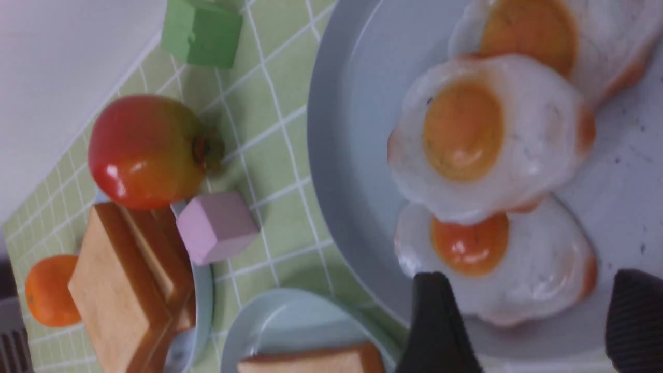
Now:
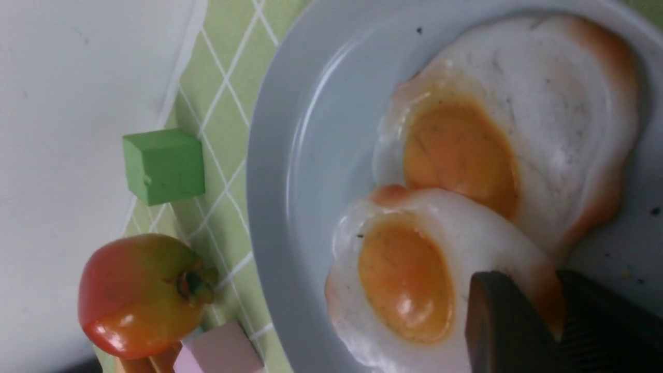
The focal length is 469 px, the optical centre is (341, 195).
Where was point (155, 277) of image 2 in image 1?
[175, 132]
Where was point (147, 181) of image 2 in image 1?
[191, 39]
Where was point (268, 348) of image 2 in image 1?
[269, 215]
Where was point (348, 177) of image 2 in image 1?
[409, 50]
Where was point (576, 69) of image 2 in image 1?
out of view
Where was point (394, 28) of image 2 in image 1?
out of view
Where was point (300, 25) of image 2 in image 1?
out of view
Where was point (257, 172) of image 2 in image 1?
[327, 35]
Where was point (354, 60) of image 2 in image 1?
out of view
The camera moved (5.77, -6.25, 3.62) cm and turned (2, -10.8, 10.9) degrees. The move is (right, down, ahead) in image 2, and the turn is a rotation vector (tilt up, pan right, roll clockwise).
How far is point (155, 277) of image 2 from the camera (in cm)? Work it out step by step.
Match in image 1: (175, 132)
Lens distortion: small
With the camera's turn undone = (175, 132) rotated by (-2, 10.8, -10.9) degrees = (262, 174)
Parallax in x = 262 - 155 = 107 px
Pixels from centre = 262 - 341 = -79 px
Depth = (focal length * move right - pixels from centre * move ahead) / parallax = (469 * 5.77 - (-79) * 3.62) / 107 = (2706.13 - (-285.98)) / 107 = 2992.11 / 107 = 28.0 cm
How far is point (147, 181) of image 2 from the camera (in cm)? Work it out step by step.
Match in image 1: (191, 39)
Lens distortion: small
With the camera's turn undone = (191, 39) rotated by (-2, 10.8, -10.9) degrees = (261, 85)
Parallax in x = 261 - 147 = 114 px
Pixels from centre = 261 - 341 = -80 px
Depth = (focal length * move right - pixels from centre * move ahead) / parallax = (469 * 5.77 - (-80) * 3.62) / 114 = (2706.13 - (-289.6)) / 114 = 2995.73 / 114 = 26.3 cm
